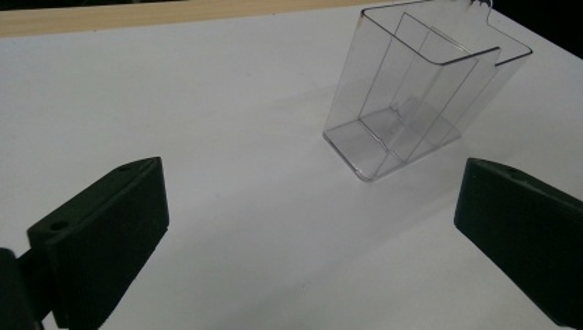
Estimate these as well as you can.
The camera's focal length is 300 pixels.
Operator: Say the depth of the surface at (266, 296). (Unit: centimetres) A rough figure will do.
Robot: 16 centimetres
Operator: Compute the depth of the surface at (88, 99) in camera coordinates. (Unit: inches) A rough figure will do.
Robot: 9 inches
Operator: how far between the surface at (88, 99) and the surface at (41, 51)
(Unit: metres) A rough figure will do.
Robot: 0.08 metres
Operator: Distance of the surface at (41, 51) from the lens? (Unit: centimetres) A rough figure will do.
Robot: 26 centimetres
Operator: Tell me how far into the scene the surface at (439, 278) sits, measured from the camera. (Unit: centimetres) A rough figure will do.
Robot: 18 centimetres
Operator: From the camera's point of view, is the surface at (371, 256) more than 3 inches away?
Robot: Yes
